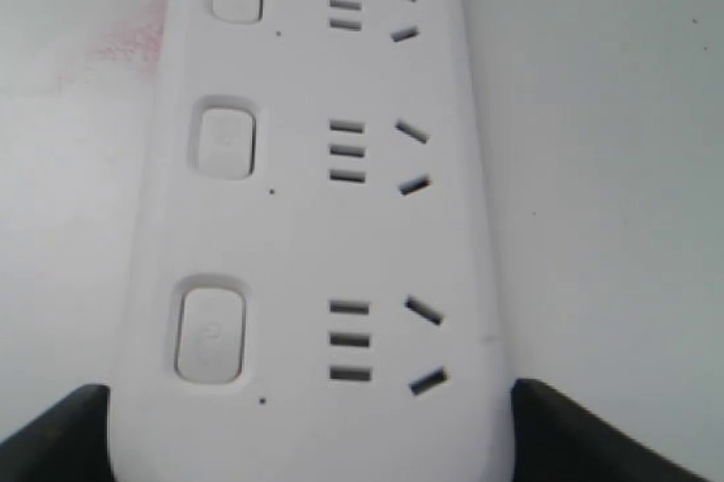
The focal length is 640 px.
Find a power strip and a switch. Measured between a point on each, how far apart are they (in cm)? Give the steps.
Power strip: at (310, 395), depth ≈ 10.3 cm
Switch: at (214, 310), depth ≈ 10.8 cm
Offset in the image plane ≈ 2.1 cm
Depth offset = 10.8 - 10.3 = 0.5 cm
Distance = √(offset in the image plane² + depth offset²) = √(2.1² + 0.5²) = 2.2 cm
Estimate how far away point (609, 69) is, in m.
0.20
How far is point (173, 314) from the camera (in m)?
0.11
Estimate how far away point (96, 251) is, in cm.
14.7
